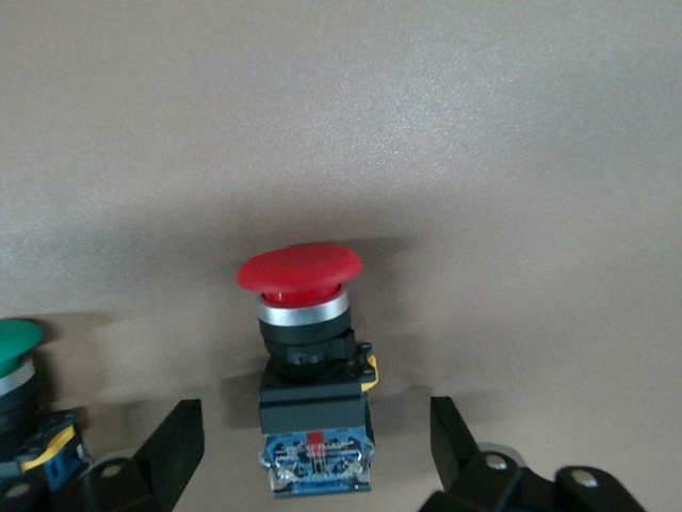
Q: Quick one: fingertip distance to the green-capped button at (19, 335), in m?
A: 0.109 m.
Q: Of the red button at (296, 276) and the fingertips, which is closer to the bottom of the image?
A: The fingertips.
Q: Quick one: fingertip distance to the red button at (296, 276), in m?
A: 0.066 m.
